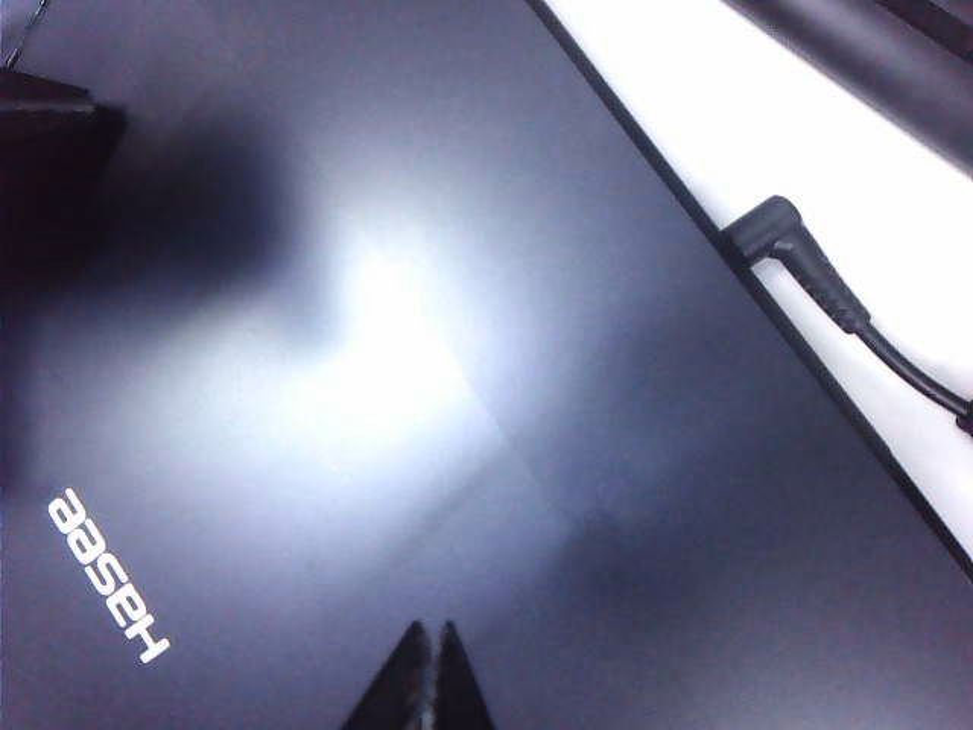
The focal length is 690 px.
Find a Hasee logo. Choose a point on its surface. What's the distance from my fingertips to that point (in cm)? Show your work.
Where the fingertips would meet: at (430, 631), depth: about 9.6 cm
Hasee logo: at (107, 574), depth: about 17.9 cm
Ahead = object depth - fingertip depth = 17.9 - 9.6 = 8.3 cm
Right of the fingertips: about -9.1 cm
Down from the fingertips: about 1.7 cm
Straight-line distance = sqrt(ahead^2 + right^2 + down^2) = sqrt(8.3^2 + (-9.1)^2 + 1.7^2) = 12.4 cm
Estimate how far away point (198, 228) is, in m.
0.17
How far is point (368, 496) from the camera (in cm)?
16.5
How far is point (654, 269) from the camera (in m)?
0.16
